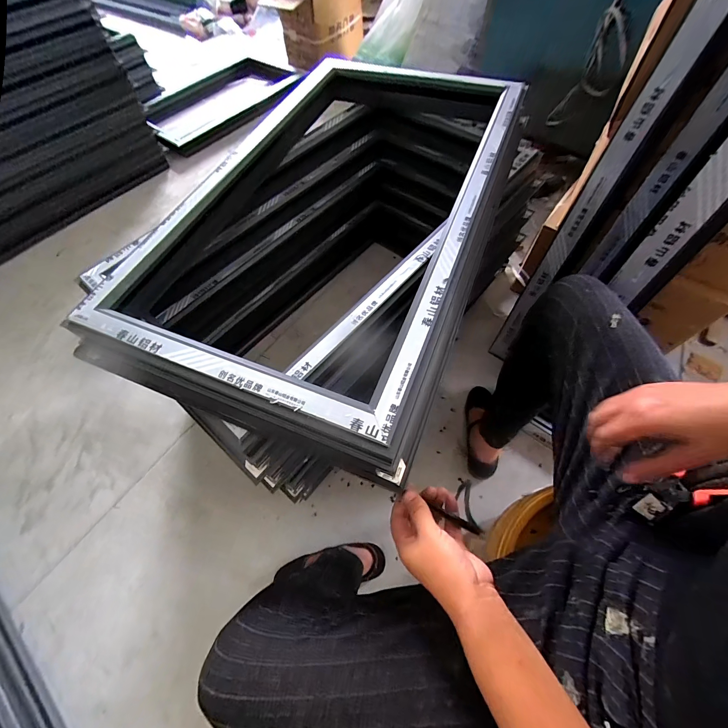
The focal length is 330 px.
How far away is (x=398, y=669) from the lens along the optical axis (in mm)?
307

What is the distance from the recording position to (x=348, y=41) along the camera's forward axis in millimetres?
1898

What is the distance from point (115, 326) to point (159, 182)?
147.5 cm

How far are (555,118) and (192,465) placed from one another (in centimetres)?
174.4

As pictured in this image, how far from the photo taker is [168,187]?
154.2 cm

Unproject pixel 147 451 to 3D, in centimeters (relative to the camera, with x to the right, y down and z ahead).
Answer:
(-60.0, 24.1, 90.2)

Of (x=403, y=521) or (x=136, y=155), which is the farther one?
(x=136, y=155)

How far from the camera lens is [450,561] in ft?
1.000

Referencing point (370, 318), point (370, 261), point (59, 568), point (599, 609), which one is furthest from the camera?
point (370, 261)

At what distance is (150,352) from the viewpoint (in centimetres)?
42.3

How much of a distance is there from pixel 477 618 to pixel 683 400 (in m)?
0.268

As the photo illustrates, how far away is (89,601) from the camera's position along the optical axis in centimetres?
77.9

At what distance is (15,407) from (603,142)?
1734 millimetres

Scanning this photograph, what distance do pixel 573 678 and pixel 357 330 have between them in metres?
0.458

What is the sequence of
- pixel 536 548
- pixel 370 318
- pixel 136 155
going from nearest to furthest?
pixel 536 548 → pixel 370 318 → pixel 136 155

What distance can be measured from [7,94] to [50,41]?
240 millimetres

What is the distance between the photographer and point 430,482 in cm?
84.2

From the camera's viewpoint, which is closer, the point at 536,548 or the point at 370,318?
the point at 536,548

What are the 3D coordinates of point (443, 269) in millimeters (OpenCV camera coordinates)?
(114, -135, 467)

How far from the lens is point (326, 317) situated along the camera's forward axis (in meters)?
1.156

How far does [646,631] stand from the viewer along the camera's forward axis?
0.274 metres

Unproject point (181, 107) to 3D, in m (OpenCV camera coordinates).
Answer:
(-1.070, -1.502, 1.907)

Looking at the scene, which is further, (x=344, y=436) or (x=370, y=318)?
(x=370, y=318)
